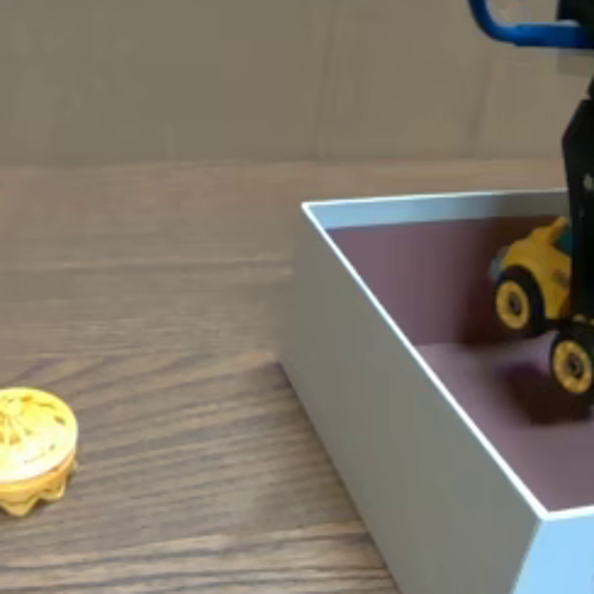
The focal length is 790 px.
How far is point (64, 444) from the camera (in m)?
0.317
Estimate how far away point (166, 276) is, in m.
0.476
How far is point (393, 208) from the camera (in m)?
0.374
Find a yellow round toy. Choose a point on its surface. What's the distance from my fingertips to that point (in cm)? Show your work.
Where the fingertips would meet: at (213, 529), depth ~ 9.5 cm
Yellow round toy: at (15, 427), depth ~ 31.8 cm
Ahead = object depth - fingertip depth = 31.8 - 9.5 = 22.3 cm
Right of the fingertips ~ -8.2 cm
Down from the fingertips ~ 3.8 cm
Total distance = sqrt(ahead**2 + right**2 + down**2) = sqrt(22.3**2 + (-8.2)**2 + 3.8**2) = 24.1 cm
